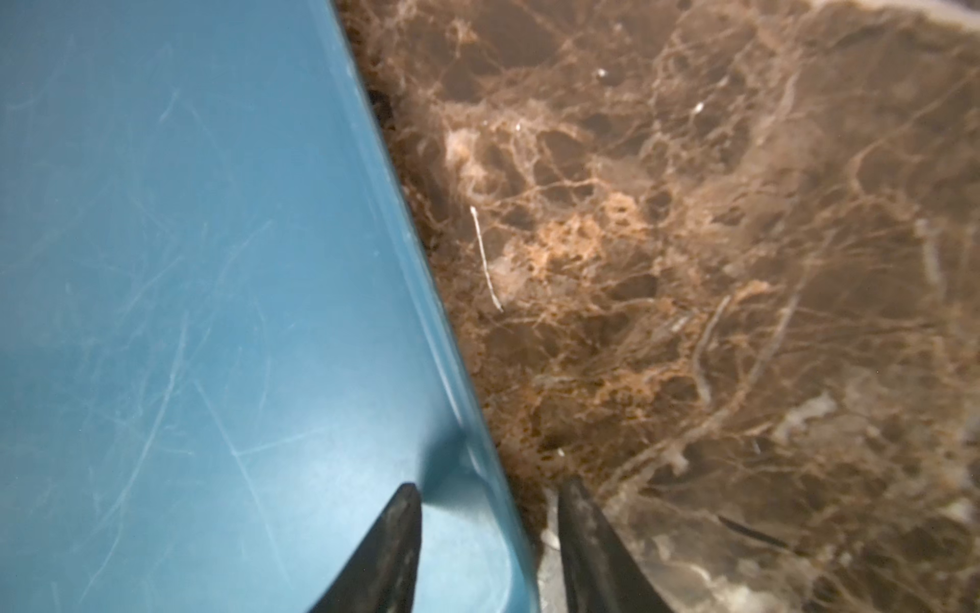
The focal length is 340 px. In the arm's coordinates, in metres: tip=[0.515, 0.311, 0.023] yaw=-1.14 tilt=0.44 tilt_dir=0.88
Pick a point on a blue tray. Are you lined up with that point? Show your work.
Blue tray: pixel (233, 375)
Going straight down, the gripper lands at: (491, 495)
Gap right in the picture ≈ -0.084 m
Gap up in the picture ≈ 0.028 m
Picture right, in the arm's axes = (cos(yaw), sin(yaw)) = (cos(-1.14), sin(-1.14)) = (0.418, -0.909)
Picture up, in the arm's axes = (-sin(yaw), cos(yaw)) = (0.909, 0.418)
Move = gap right × picture right + gap up × picture up = -0.084 × (0.418, -0.909) + 0.028 × (0.909, 0.418) = (-0.010, 0.088) m
Goal = tip + move = (0.515, 0.311) + (-0.010, 0.088) = (0.505, 0.399) m
Length of the move = √((-0.010)² + 0.088²) = 0.089 m
Lined up (within 0.02 m)? 0.089 ≥ 0.02, so no
